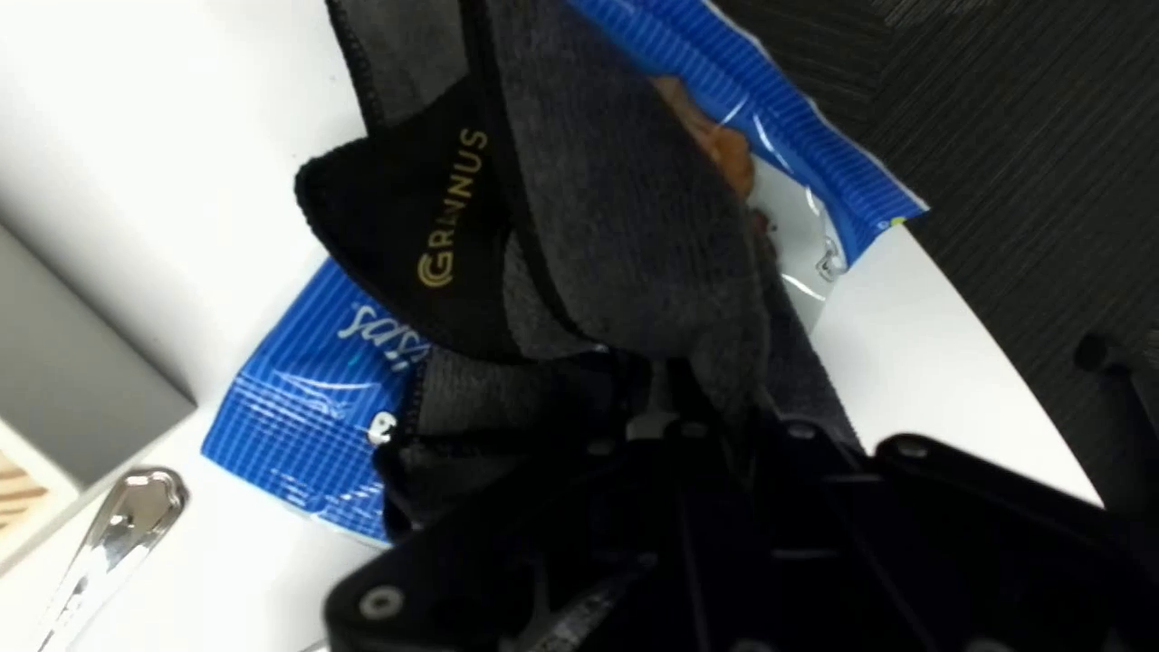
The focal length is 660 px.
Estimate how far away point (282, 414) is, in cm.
18.5
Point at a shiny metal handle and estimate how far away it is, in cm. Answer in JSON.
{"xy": [136, 506], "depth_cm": 19.8}
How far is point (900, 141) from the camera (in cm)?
104.5
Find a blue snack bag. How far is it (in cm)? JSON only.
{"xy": [334, 408], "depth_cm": 18.4}
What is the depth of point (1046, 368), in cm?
117.3
